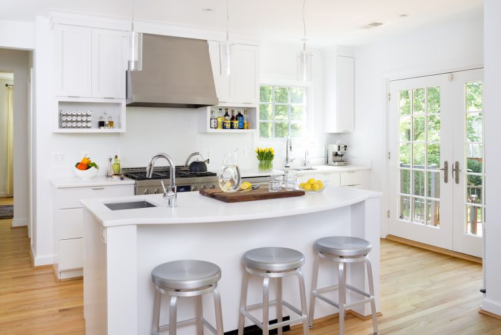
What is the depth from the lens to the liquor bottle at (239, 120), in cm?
563.3
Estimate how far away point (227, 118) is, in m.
5.523
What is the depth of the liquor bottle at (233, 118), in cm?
557.0
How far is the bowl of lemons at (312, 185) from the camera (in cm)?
322.9
